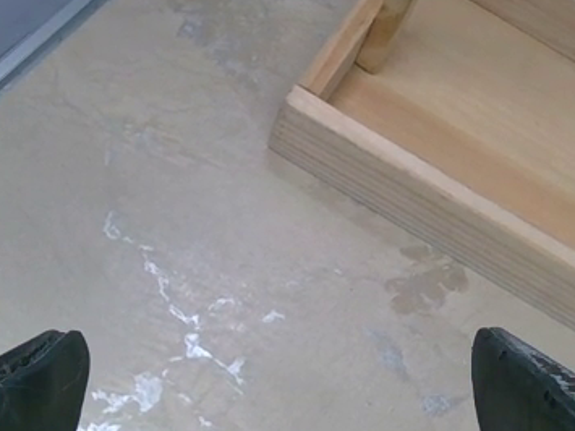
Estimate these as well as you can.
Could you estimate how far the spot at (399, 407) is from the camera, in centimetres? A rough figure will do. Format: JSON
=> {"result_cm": 39}
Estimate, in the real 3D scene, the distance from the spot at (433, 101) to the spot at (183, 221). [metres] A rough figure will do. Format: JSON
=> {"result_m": 0.20}
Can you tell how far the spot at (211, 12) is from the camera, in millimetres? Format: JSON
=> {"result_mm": 503}
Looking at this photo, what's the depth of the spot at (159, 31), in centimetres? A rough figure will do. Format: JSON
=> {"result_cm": 48}
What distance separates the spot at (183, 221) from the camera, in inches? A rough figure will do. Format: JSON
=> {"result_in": 17}
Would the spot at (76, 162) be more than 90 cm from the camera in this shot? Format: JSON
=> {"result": false}
